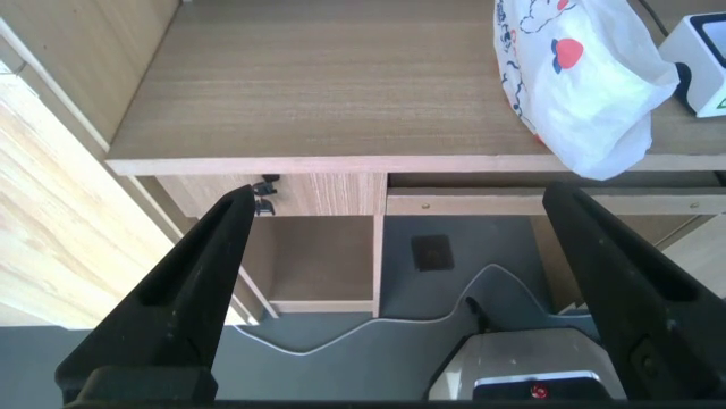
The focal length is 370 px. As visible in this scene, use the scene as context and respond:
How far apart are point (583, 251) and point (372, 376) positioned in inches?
36.50

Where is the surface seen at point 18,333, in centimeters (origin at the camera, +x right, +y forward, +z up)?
(-98.7, 106.7, -33.5)

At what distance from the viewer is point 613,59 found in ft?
1.002

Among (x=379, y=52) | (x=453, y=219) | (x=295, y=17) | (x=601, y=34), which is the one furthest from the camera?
(x=453, y=219)

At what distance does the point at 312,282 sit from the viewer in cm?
96.9

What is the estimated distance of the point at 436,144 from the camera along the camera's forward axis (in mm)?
420

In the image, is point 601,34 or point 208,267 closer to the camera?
point 208,267

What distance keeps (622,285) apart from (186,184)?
480 mm

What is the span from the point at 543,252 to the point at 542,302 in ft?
0.481

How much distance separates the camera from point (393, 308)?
40.79 inches

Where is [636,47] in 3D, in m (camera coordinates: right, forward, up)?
(0.340, 0.457, 0.209)

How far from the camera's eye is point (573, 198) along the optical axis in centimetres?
11.6

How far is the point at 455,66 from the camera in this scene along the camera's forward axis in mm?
496

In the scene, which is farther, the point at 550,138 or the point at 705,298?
the point at 550,138

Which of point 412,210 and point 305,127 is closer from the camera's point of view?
point 305,127

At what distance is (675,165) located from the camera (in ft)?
1.406

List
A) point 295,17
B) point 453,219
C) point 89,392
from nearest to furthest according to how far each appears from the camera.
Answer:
point 89,392, point 295,17, point 453,219

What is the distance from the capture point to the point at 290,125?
1.429 ft

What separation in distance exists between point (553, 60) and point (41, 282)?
3.120ft

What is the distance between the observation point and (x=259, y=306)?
97.8 centimetres

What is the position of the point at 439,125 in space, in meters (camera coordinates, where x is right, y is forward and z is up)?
(0.090, 0.437, 0.105)

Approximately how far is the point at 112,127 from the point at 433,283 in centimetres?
86.5

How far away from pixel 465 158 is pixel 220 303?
35.8 centimetres
